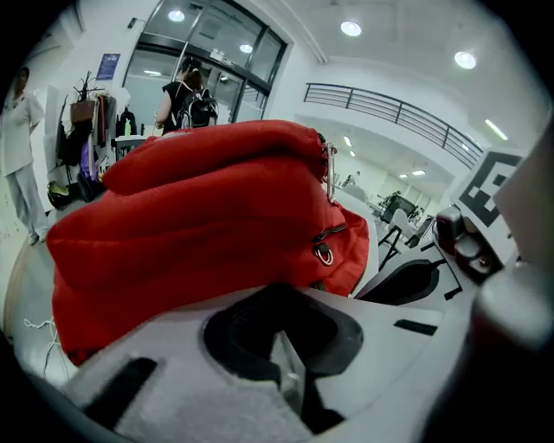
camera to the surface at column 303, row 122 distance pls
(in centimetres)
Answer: 421.0 centimetres.
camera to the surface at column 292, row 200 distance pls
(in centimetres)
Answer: 9.2 centimetres.
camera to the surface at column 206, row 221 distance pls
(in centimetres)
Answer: 7.9 centimetres.
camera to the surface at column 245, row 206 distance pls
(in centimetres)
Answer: 8.4 centimetres.
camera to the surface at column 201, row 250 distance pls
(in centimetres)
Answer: 8.3 centimetres.
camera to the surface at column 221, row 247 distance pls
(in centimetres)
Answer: 8.8 centimetres.
